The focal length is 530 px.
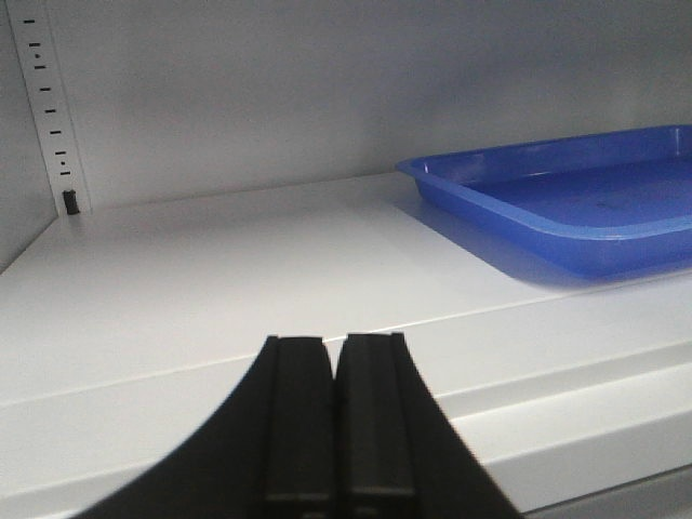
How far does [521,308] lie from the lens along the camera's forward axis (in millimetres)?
256

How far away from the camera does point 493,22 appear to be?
1.953 ft

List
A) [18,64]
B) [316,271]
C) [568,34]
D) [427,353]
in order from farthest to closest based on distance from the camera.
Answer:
[568,34] > [18,64] > [316,271] > [427,353]

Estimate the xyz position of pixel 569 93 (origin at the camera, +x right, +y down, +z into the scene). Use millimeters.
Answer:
(280, -170, 641)

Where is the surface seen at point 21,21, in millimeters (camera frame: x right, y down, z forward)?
(-283, -194, 482)

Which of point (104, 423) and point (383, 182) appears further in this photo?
point (383, 182)

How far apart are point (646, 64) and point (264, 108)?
1.545ft

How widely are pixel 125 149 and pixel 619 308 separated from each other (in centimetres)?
46.0

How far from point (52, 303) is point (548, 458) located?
27.5 cm

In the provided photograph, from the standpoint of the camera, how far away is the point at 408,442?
0.258ft

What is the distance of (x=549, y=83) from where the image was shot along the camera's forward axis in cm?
63.1

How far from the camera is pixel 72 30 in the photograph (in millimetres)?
495

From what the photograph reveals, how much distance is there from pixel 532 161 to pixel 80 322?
16.13 inches

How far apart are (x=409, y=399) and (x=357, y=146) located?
520 mm

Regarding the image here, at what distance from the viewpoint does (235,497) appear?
0.217 feet

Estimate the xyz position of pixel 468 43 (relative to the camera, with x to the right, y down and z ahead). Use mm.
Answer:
(149, -213, 595)

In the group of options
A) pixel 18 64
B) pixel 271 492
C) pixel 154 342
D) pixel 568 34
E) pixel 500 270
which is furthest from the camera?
pixel 568 34

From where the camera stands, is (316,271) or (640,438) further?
(316,271)

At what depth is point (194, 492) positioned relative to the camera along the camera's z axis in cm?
6.7

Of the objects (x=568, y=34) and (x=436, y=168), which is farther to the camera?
(x=568, y=34)

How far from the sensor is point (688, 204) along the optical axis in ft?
1.261

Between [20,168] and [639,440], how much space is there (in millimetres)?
473

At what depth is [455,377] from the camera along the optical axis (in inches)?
8.12
